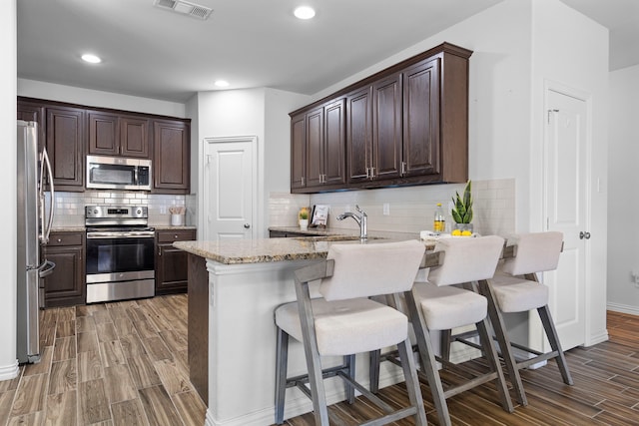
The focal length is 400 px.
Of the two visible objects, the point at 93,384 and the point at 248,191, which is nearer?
the point at 93,384

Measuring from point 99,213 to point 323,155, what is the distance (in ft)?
9.64

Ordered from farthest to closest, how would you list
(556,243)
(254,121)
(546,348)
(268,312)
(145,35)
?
(254,121), (145,35), (546,348), (556,243), (268,312)

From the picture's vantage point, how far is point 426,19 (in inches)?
124

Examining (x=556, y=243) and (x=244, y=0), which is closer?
(x=556, y=243)

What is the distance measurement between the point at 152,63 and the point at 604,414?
4.62 m

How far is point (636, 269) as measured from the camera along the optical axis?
13.2 feet

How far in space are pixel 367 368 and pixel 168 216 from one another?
404cm

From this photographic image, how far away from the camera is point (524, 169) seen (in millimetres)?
2746

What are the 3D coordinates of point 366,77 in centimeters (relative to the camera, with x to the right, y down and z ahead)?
(47, -134, 390)

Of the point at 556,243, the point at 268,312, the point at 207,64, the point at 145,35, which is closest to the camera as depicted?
the point at 268,312

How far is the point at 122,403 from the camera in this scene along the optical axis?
2.21 meters

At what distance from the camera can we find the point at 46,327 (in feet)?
11.8

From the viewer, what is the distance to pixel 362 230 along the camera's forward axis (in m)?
3.01

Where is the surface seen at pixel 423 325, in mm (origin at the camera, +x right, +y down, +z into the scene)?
(503, 544, 1912)

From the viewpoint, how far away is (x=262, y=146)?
15.9ft

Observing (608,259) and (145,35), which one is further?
(608,259)

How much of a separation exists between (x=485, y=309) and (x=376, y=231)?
198cm

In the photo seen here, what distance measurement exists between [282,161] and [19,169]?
110 inches

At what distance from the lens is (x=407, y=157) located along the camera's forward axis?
3.24 meters

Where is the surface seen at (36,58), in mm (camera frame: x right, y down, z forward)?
(-2859, -1563, 4004)

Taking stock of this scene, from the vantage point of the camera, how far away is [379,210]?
410 centimetres

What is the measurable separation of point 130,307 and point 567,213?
169 inches
